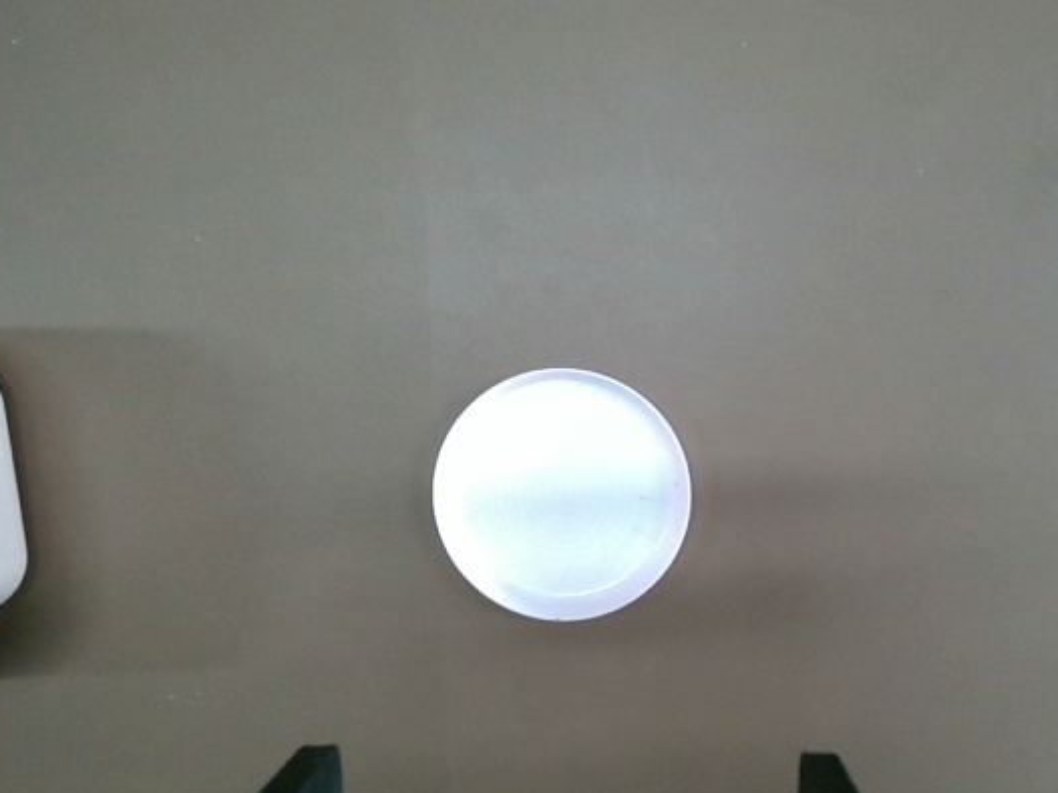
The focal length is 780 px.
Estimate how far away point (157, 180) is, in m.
0.533
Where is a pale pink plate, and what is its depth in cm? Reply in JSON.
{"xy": [562, 492], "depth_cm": 57.6}
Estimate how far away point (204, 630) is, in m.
0.591
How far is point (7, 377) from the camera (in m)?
0.554
